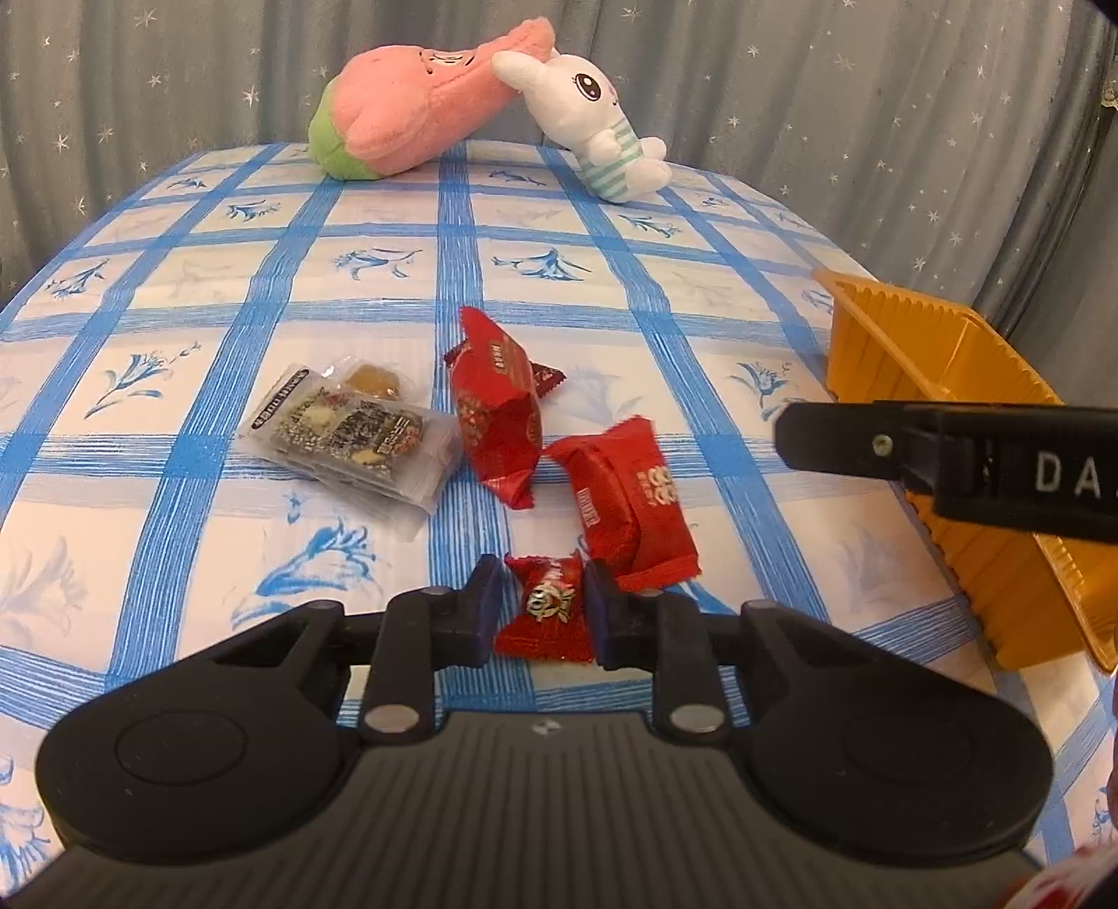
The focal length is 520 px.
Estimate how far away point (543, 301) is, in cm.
30.6
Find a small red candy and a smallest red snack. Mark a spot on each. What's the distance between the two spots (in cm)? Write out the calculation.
Small red candy: at (630, 512), depth ~ 17.0 cm
Smallest red snack: at (549, 629), depth ~ 14.6 cm
Gap in the image plane ~ 4.1 cm
Depth gap = 17.0 - 14.6 = 2.4 cm
Straight-line distance = sqrt(gap in the image plane**2 + depth gap**2) = sqrt(4.1**2 + 2.4**2) = 4.8 cm
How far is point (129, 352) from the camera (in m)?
0.22
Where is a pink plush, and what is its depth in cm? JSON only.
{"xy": [402, 102], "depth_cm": 35.4}
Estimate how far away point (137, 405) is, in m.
0.20
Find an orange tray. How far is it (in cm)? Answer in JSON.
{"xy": [922, 335], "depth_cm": 31.0}
